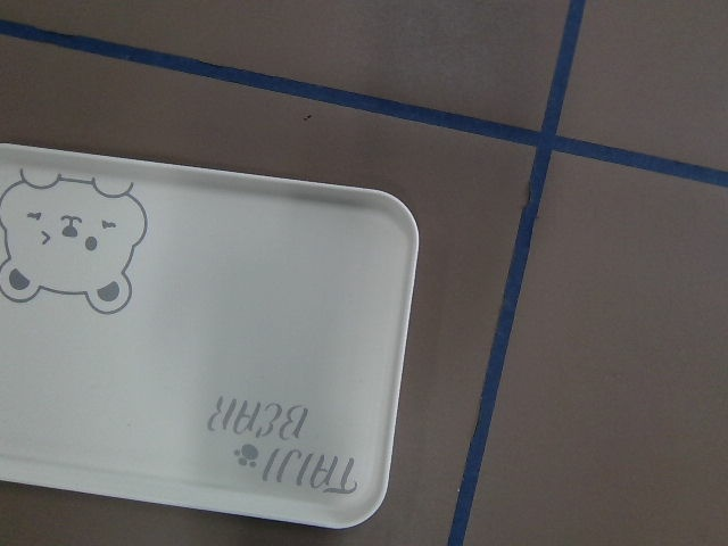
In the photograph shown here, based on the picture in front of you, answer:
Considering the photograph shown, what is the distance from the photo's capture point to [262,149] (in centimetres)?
35.5

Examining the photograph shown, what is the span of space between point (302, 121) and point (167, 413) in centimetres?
21.8

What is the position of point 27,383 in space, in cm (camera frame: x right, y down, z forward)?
(-23.0, 7.7, 35.7)

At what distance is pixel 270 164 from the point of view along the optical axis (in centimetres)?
35.5

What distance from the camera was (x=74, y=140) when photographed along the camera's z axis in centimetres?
35.7

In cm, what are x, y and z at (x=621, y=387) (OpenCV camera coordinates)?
(17.2, 7.8, 35.2)

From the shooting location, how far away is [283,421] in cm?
35.5

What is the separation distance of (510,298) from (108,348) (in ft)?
0.897

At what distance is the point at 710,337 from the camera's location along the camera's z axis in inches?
13.82

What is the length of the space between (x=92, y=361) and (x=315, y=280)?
0.161m

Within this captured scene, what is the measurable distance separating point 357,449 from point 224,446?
90 millimetres

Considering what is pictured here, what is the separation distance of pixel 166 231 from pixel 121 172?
5.0cm

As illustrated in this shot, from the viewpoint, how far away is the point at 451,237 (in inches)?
13.90

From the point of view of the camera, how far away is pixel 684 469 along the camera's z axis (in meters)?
0.352

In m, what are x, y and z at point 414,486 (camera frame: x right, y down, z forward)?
(0.033, 0.145, 0.354)

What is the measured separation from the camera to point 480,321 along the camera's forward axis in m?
0.353

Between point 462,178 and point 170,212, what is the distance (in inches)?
7.80

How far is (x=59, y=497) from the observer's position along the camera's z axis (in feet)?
1.174
